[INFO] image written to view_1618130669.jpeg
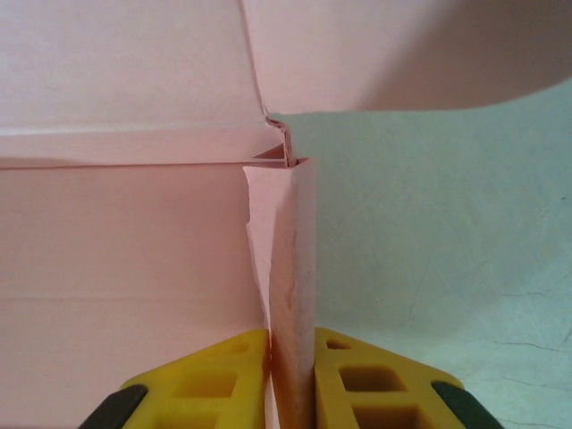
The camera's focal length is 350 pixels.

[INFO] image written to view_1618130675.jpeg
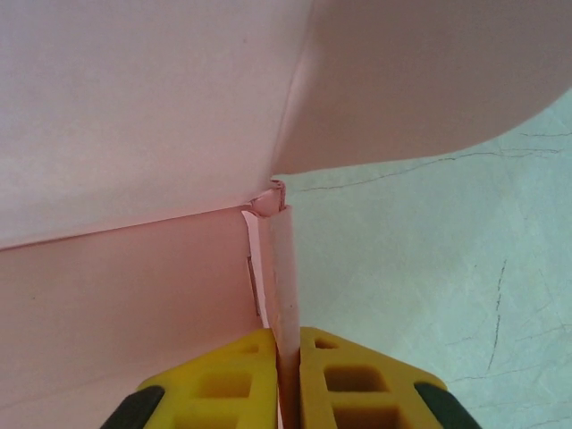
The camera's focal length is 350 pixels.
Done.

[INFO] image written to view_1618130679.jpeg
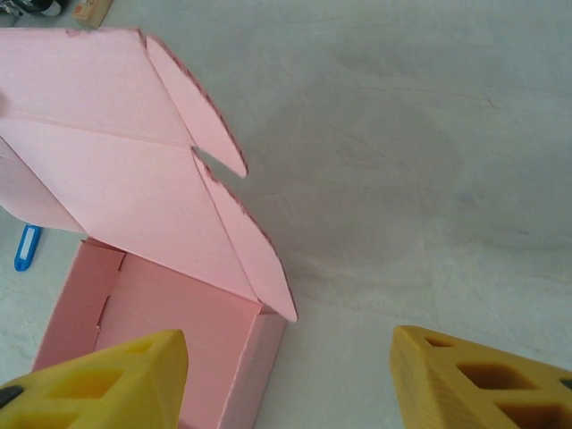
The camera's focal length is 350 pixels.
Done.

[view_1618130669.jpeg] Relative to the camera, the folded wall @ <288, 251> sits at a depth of 6.7 cm.
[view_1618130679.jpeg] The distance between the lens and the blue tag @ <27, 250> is 32.6 cm.
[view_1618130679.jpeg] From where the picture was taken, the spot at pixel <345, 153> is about 23.5 cm away.
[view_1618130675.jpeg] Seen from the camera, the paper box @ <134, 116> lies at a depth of 10.3 cm.
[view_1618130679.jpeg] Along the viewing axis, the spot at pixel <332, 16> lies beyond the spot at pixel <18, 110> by 11.3 cm.
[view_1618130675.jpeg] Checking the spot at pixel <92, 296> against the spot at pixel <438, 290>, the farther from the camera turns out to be the spot at pixel <438, 290>.
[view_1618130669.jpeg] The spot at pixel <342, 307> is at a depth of 10.9 cm.
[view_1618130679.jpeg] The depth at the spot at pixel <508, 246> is 18.7 cm.
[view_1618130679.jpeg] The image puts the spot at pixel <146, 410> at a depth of 6.9 cm.
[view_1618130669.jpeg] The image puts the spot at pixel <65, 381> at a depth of 11.8 cm.
